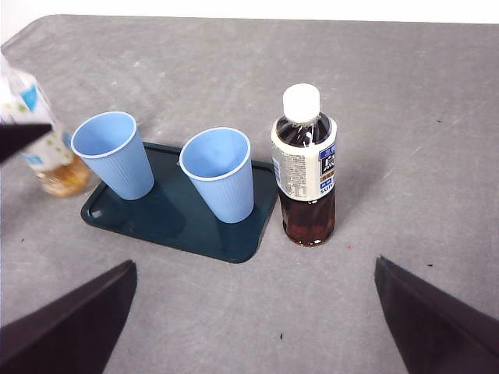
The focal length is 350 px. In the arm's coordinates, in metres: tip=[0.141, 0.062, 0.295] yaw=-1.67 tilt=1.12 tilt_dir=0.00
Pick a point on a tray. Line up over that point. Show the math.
Tray: pixel (187, 226)
Spot straight below the gripper: below the picture
Offset right in the picture ~ -0.143 m
Offset up in the picture ~ 0.212 m
Picture right, in the arm's axes = (cos(yaw), sin(yaw)) = (cos(-1.67), sin(-1.67)) = (-0.099, -0.995)
Picture up, in the arm's axes = (-sin(yaw), cos(yaw)) = (0.995, -0.099)
Move = offset right * picture right + offset up * picture up = -0.143 * (-0.099, -0.995) + 0.212 * (0.995, -0.099) = (0.225, 0.121) m
Target = tip + move = (0.141, 0.062) + (0.225, 0.121) = (0.366, 0.183) m
Length of the move = sqrt(0.225**2 + 0.121**2) = 0.255 m
Lined up already (within 0.02 m)? 0.255 >= 0.02, so no
